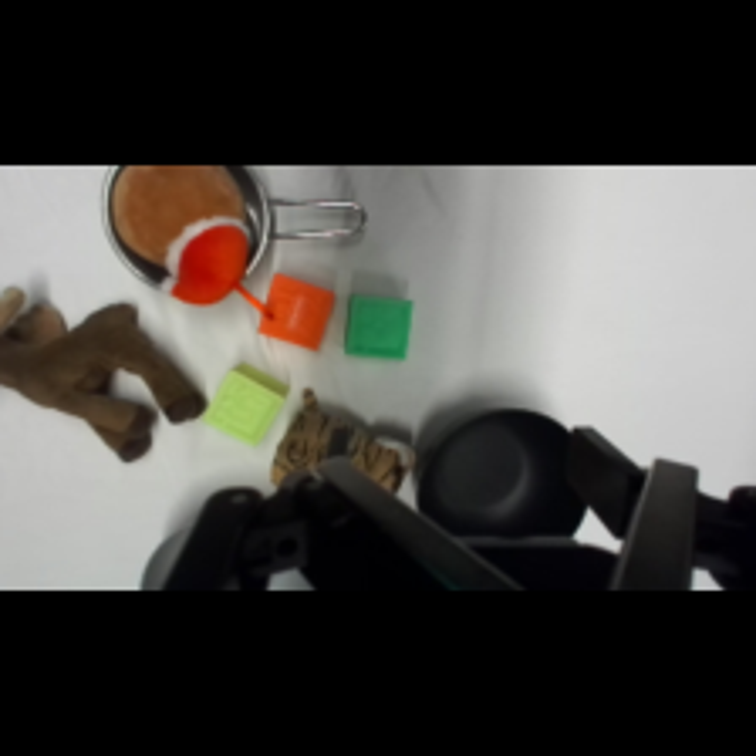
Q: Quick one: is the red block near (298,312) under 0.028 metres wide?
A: No.
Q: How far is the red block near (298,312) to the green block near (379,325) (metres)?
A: 0.075 metres.
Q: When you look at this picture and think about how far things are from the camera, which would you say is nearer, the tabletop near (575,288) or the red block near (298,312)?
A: The red block.
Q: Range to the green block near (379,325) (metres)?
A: 0.382 metres.
